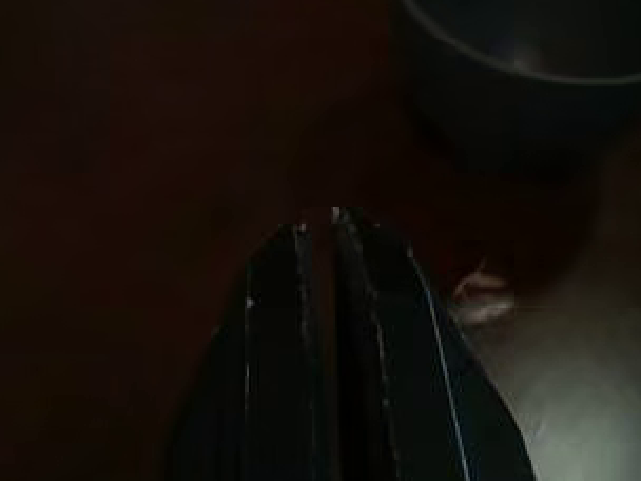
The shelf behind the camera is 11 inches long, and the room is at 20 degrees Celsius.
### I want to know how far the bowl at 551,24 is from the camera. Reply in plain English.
Seen from the camera, the bowl at 551,24 lies at a depth of 0.271 meters.

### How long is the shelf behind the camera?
11 inches

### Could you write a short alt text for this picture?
A dark gripper with two pointed jaws reaches over a dimly lit surface near a small pale object and a dark round container.

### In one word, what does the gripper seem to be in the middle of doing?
Reaching

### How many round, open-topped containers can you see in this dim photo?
There is one, partly cut off at the top right.

